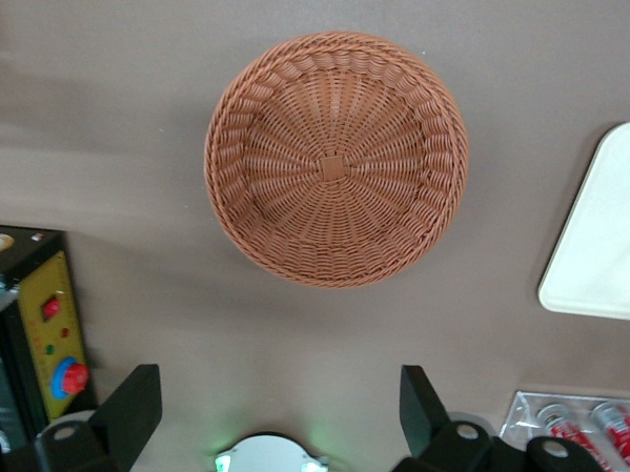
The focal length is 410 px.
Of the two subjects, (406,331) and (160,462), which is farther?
(160,462)

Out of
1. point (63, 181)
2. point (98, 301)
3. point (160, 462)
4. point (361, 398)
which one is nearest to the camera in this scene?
point (63, 181)

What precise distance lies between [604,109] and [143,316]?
667mm

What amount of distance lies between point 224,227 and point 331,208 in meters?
0.135

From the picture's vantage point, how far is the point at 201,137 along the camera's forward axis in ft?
1.632

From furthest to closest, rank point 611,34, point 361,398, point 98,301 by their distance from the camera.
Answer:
point 361,398, point 98,301, point 611,34

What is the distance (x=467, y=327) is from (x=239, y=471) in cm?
43.2

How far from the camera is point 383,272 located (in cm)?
51.0

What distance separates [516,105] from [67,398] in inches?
28.35

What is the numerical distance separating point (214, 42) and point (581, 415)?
0.771m

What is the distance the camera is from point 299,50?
0.402m

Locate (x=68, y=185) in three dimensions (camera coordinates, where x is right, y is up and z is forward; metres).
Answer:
(-0.320, 0.066, 0.527)

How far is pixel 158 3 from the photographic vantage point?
1.441 ft

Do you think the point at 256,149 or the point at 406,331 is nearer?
the point at 256,149

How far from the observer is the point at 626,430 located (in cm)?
60.5

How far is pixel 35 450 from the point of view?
10.3cm

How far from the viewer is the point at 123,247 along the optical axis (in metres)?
0.563

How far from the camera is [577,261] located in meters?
0.553

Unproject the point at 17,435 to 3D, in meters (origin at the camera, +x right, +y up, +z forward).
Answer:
(-0.403, -0.271, 0.547)

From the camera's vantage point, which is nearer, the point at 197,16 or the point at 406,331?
the point at 197,16

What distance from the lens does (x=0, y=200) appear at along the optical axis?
0.538 metres

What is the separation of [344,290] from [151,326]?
0.982ft

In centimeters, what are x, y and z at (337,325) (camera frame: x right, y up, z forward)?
(3.3, -13.4, 61.0)
